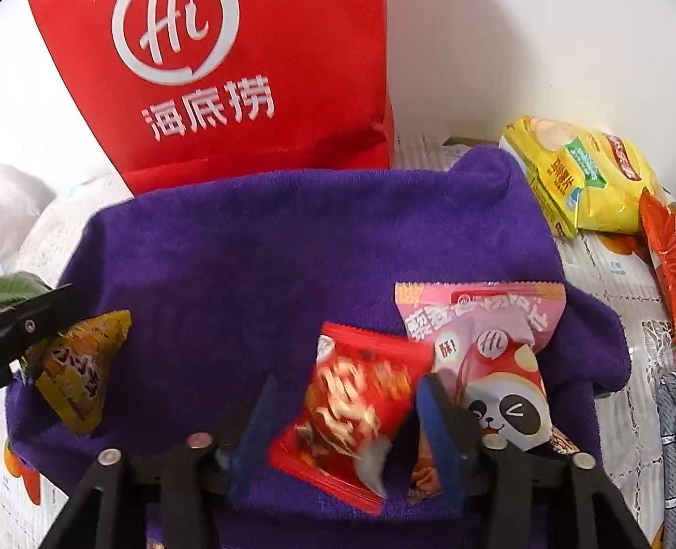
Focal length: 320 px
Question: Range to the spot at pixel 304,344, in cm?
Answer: 16.1 cm.

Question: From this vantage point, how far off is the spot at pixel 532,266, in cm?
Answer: 14.2 cm.

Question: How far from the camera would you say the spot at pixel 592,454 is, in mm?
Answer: 82 mm.

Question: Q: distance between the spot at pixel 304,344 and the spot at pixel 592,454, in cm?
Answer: 14.9 cm.

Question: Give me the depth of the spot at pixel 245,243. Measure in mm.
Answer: 205 mm.

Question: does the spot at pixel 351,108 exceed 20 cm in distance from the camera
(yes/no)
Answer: No.

